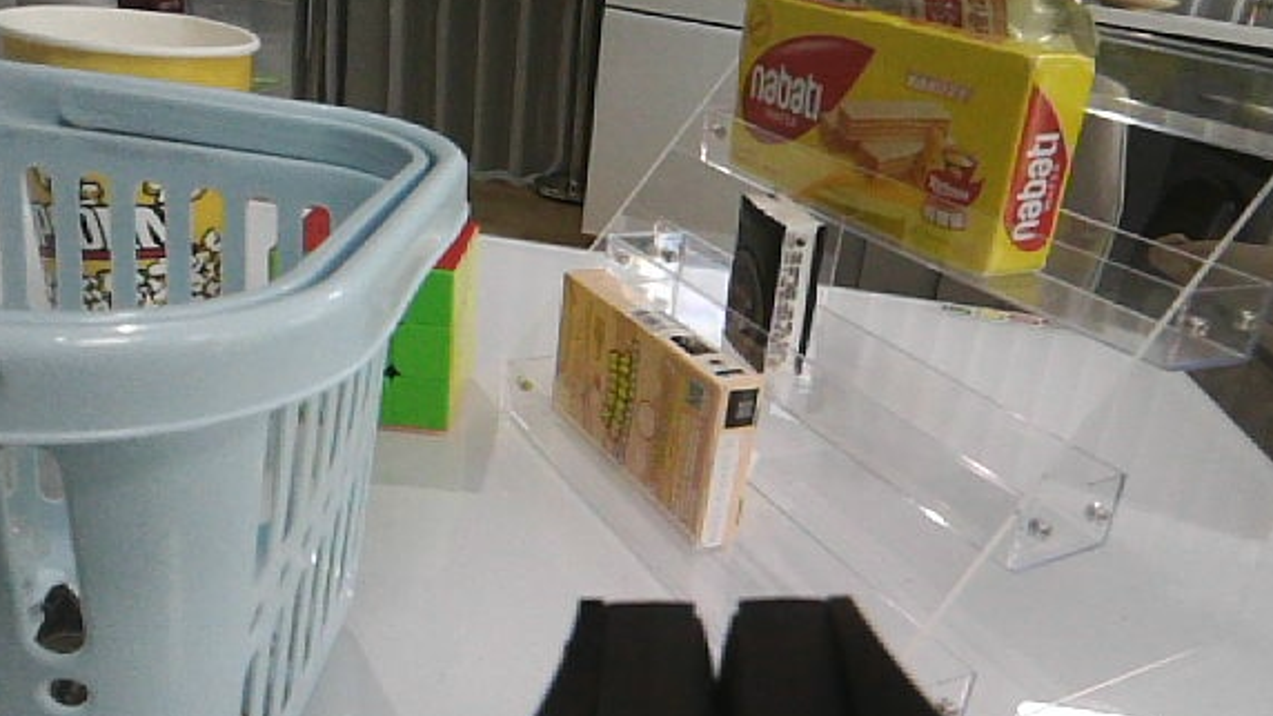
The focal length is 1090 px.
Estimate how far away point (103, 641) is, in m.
0.238
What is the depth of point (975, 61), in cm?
44.9
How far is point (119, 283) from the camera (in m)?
0.398
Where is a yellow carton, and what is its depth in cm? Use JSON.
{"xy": [929, 132], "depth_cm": 47.6}
